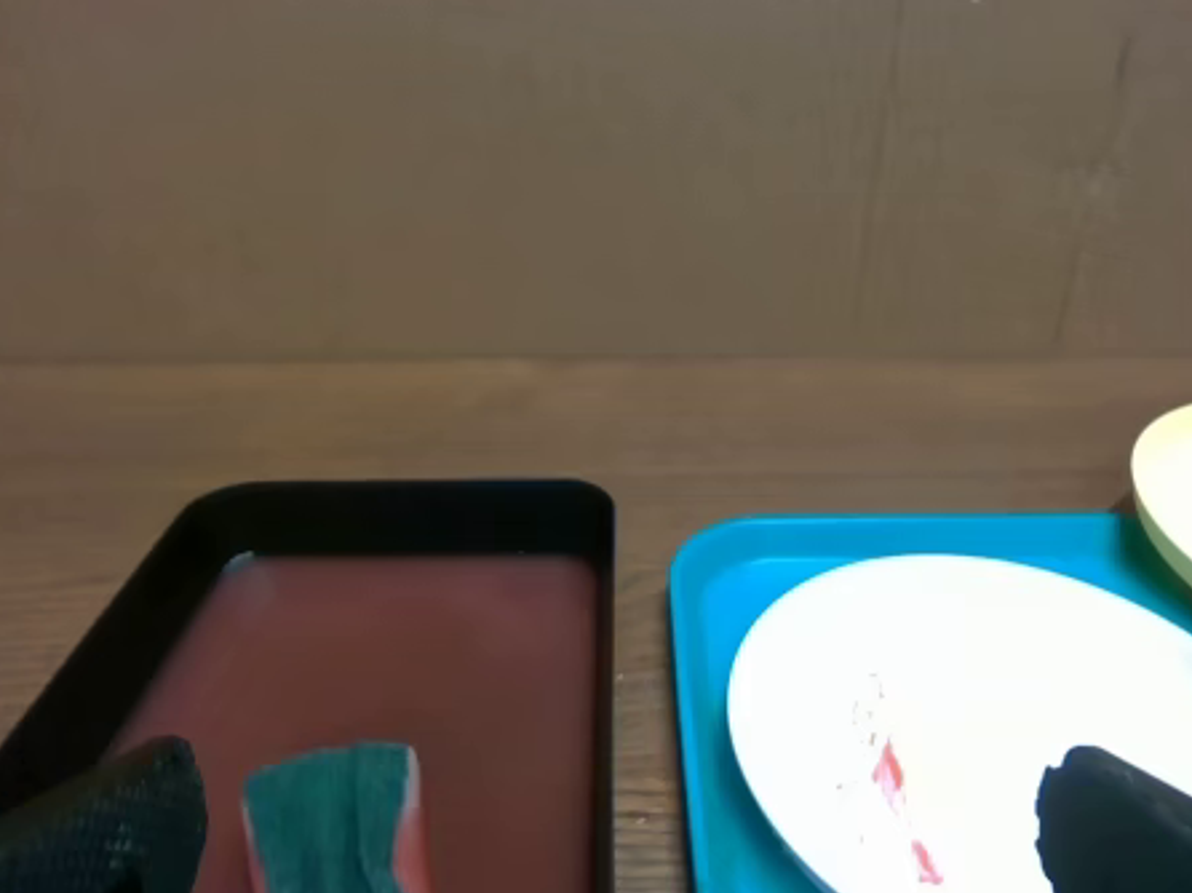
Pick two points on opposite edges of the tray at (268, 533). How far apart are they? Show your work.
Physical size ≈ 18.6 cm
Edge pixels: (25, 719), (608, 719)
Size in the image = 608 − 25 = 583 px
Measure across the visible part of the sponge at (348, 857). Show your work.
Physical size ≈ 4.6 cm
Edge pixels: (251, 871), (423, 847)
Size in the image = √((423 − 251)² + (871 − 847)²) = 174 px
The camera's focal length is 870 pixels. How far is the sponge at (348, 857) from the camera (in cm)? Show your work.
Depth = focal length × physical size ÷ size in the image = 870 × 4.6 ÷ 174 = 23.0 cm
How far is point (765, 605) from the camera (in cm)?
37.0
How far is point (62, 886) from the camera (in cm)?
7.2
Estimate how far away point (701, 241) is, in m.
0.57
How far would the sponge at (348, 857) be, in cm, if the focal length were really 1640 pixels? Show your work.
Depth = focal length × physical size ÷ size in the image = 1640 × 4.6 ÷ 174 = 43.4 cm
